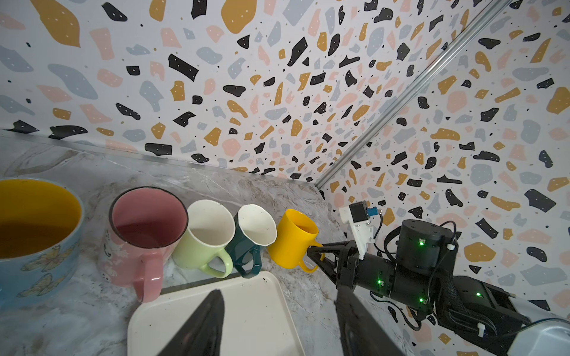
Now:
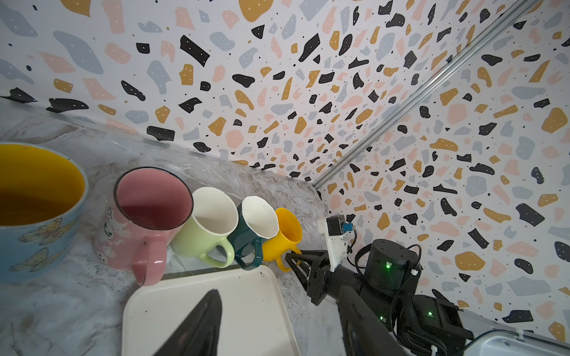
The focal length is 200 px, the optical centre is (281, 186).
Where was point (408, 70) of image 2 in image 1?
[402, 62]
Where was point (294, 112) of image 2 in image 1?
[288, 116]
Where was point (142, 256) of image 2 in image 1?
[141, 273]
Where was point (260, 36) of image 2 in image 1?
[246, 46]
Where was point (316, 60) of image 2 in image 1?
[305, 63]
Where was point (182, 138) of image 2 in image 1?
[180, 151]
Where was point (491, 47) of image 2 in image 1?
[487, 30]
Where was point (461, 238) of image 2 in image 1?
[469, 228]
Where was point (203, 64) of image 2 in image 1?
[193, 79]
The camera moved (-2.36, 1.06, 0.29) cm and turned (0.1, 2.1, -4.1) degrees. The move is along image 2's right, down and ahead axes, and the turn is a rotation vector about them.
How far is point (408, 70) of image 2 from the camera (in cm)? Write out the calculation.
In image 1: (402, 62)
Lens distortion: small, but non-square pixels can throw off triangulation
Depth ≈ 62.4 cm
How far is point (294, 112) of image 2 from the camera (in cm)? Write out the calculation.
In image 1: (288, 116)
Lens distortion: small
With the camera's turn undone = (288, 116) rotated by (-0.1, -2.1, 4.1) degrees = (286, 117)
Disparity in x = 286 - 294 = -8 px, too small to triangulate
Depth ≈ 57.9 cm
